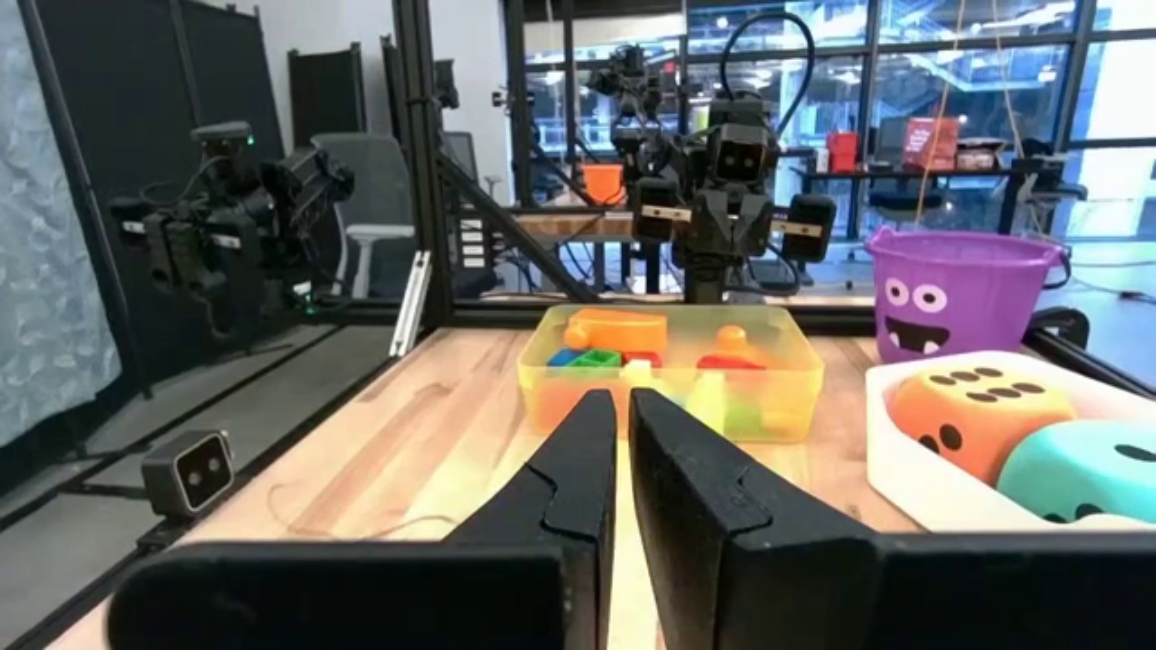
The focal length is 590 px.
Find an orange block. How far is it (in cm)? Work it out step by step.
Pixel: (616, 331)
Edges: (568, 326), (665, 334)
Size in pixels = √((665 − 568)² + (334 − 326)²) = 97 px
Physical size ≈ 9.9 cm
Depth = focal length × physical size ÷ size in pixels = 590 × 9.9 ÷ 97 = 60.2 cm
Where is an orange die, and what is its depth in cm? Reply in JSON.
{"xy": [969, 408], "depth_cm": 35.9}
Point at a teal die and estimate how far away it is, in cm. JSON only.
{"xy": [1077, 472], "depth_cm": 29.1}
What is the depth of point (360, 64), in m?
3.18
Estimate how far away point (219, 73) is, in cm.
303.7
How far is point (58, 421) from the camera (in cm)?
218.3
